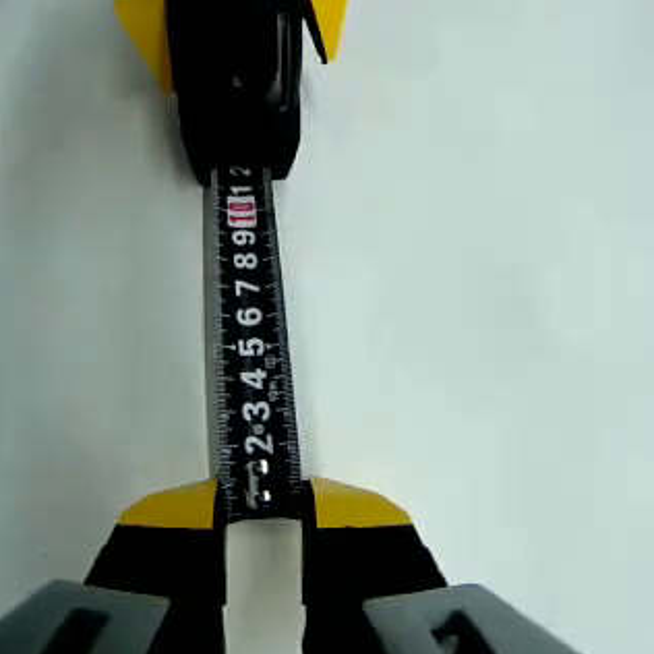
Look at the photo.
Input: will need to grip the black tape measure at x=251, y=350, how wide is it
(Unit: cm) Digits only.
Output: 2.3
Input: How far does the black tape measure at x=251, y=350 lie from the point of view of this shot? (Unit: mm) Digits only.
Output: 132
